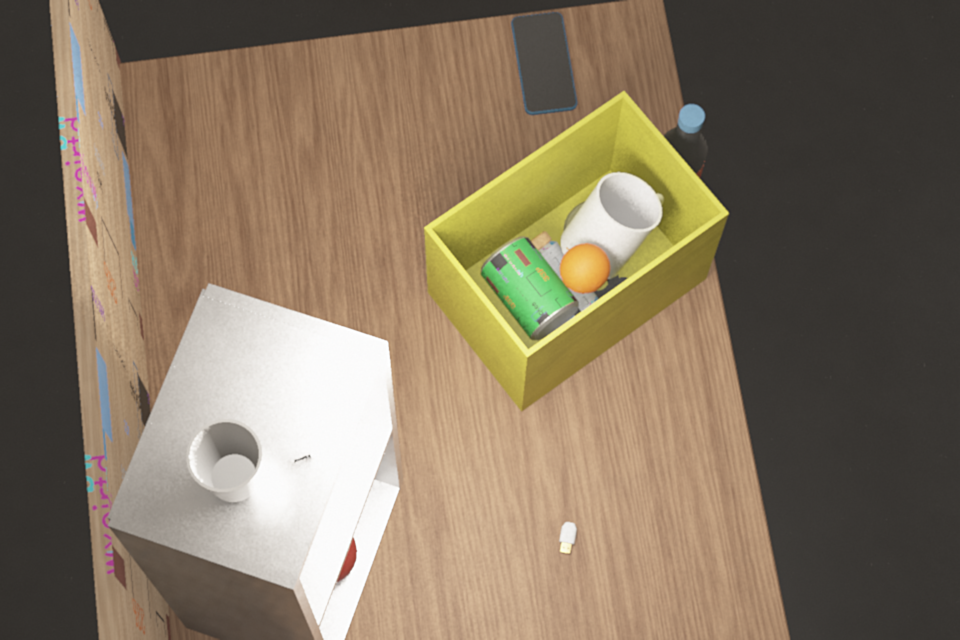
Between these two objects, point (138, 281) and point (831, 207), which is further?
point (831, 207)

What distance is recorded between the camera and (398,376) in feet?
7.87

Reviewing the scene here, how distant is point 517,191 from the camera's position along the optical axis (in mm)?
2321

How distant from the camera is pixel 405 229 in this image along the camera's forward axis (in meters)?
2.47

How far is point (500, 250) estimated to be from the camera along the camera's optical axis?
227.5cm

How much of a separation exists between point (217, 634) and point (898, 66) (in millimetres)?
1654

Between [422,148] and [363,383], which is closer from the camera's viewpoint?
[363,383]

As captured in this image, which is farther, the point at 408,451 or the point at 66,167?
the point at 408,451

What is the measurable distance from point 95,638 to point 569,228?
3.579ft

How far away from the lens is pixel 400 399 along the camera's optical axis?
2389 mm

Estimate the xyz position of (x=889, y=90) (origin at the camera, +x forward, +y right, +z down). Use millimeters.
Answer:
(3239, 701, -393)

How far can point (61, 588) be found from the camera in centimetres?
294.1

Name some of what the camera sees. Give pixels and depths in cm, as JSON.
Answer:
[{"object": "phone", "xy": [544, 63], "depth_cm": 253.9}, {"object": "cup", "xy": [226, 459], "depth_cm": 180.5}]

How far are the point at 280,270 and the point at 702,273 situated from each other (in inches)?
21.36

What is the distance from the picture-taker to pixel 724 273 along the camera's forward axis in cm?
312.5

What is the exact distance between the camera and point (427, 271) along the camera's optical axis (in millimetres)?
2361

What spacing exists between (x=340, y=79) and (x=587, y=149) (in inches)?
15.05

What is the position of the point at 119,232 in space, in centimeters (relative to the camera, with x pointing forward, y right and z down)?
(231.0, -44.0, -10.7)
